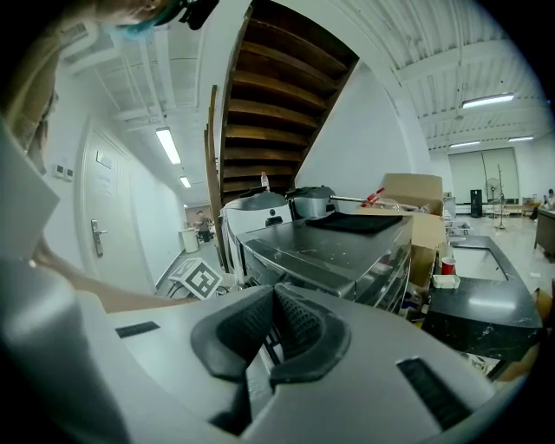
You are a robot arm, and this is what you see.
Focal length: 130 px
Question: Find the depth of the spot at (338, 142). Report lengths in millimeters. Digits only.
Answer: 1358

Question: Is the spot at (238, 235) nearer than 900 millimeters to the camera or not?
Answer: yes

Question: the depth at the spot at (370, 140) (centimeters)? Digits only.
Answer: 107.2

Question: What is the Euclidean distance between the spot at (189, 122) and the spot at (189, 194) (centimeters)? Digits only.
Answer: 263.1

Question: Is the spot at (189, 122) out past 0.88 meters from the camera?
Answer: yes

